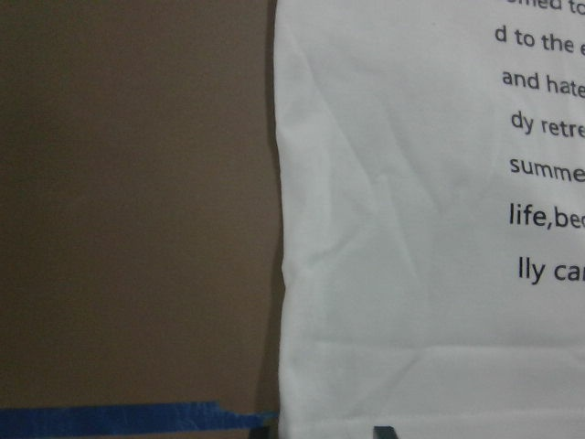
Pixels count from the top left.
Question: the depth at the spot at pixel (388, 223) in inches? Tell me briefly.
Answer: 6.9 in from the camera.

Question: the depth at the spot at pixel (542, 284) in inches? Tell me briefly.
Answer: 7.1 in from the camera.

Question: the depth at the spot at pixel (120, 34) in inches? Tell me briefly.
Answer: 6.7 in from the camera.

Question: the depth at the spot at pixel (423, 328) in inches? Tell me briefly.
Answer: 6.7 in from the camera.

